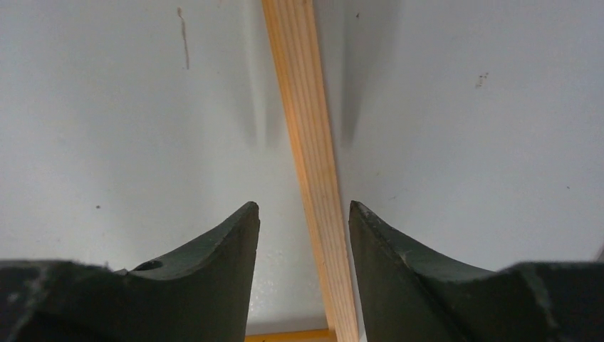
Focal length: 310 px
From this vantage point, how far off is the spot at [357, 192], in mm? Just the number.

175

Which is at less depth: the spot at [182, 276] or the spot at [303, 110]?

spot at [182, 276]

Check which of the spot at [373, 225] and the spot at [445, 65] is farther from the camera.

spot at [445, 65]

how far away is the spot at [317, 279] from the camera in this shot
(in mm) Just the number.

206

Checking: how far is the spot at [308, 241] from my camera right now, in mm? Just the number.

192

If you stretched a string from the spot at [445, 65] straight to the spot at [317, 279], how long would it be, in mm? Just the number.

149

